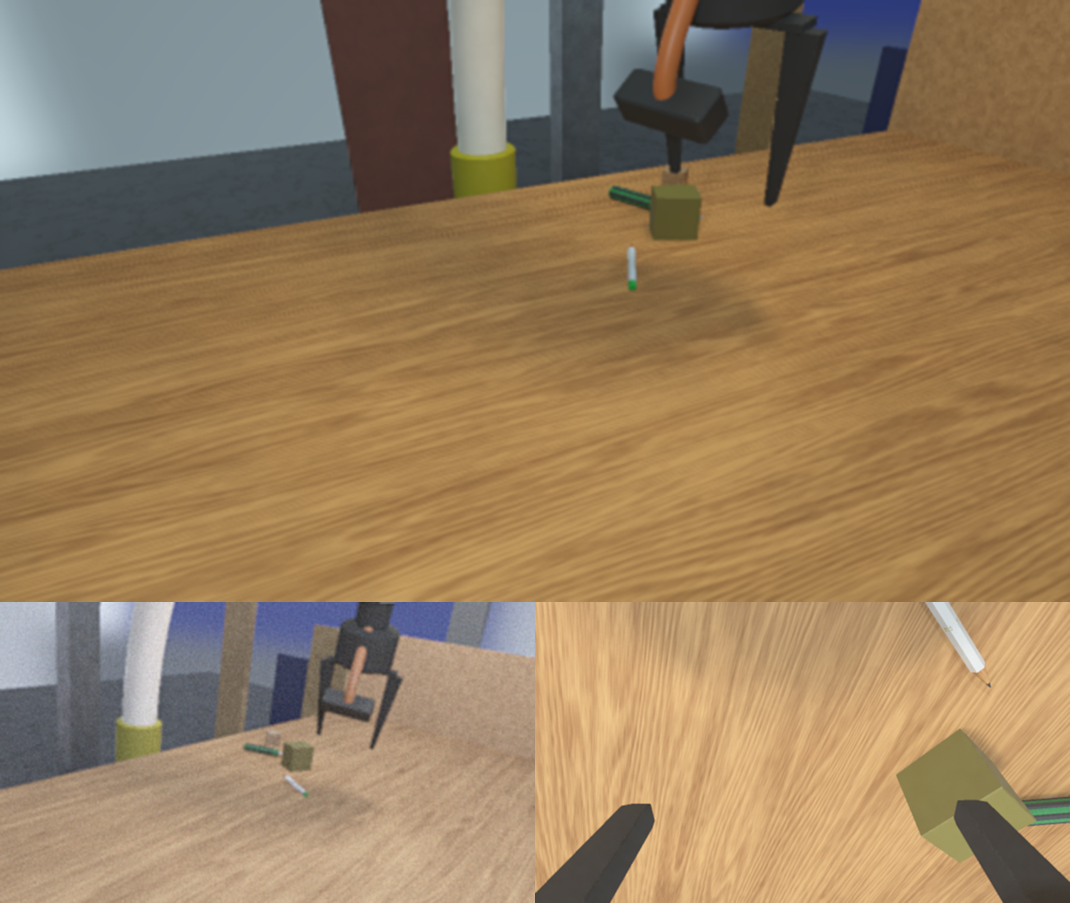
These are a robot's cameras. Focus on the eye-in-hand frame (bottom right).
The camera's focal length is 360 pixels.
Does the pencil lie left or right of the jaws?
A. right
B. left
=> A. right
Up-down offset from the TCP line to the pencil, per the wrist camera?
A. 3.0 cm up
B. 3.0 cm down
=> A. 3.0 cm up
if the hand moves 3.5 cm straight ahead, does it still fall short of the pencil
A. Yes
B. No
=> A. Yes
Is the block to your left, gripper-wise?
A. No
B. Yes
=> A. No
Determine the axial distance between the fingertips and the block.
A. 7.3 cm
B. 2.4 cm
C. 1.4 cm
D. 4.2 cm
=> A. 7.3 cm
